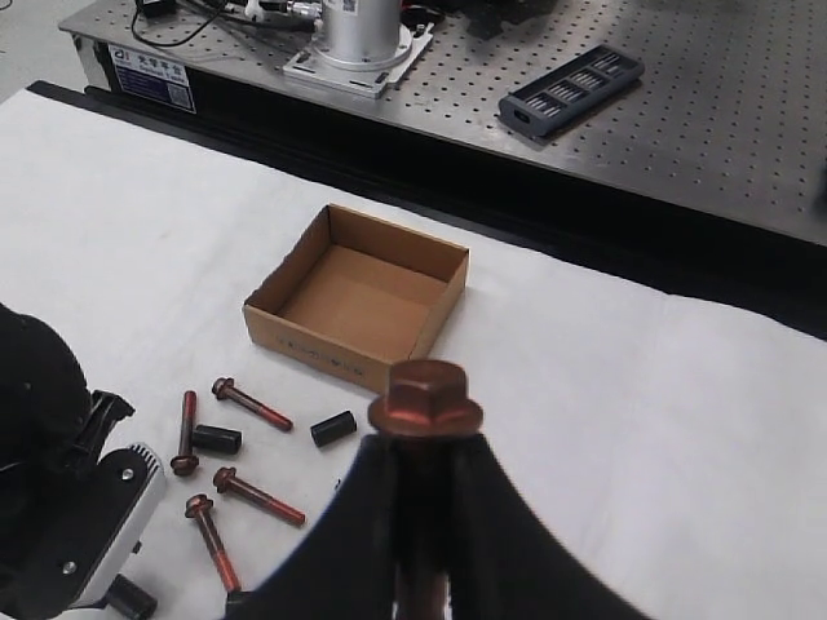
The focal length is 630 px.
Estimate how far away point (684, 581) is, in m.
0.459
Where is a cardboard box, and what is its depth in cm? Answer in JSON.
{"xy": [323, 346], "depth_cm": 53.1}
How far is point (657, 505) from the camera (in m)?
0.494
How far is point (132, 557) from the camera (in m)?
0.456
